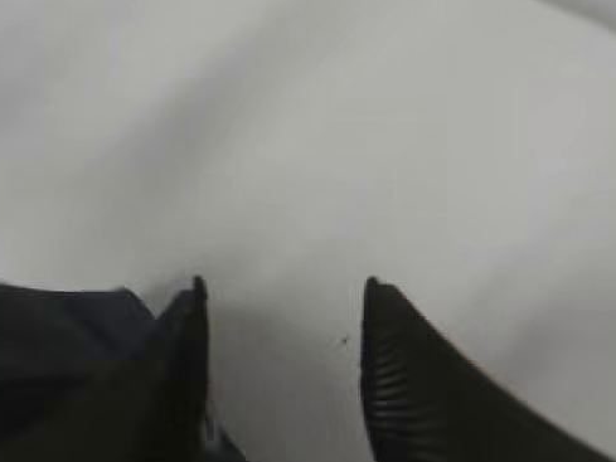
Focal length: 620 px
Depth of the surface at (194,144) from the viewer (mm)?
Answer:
I'd estimate 334 millimetres.
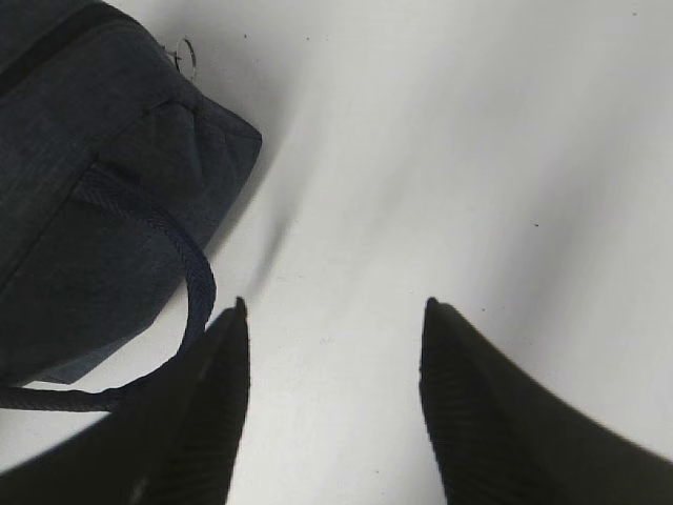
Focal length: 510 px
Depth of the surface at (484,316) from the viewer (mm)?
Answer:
I'd estimate 384 millimetres.
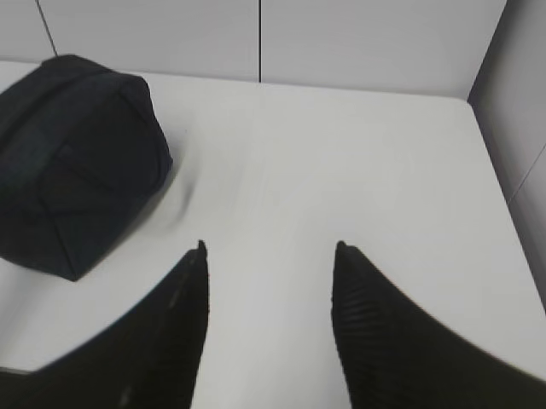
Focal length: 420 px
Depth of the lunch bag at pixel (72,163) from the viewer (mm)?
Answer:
I'd estimate 427 millimetres.
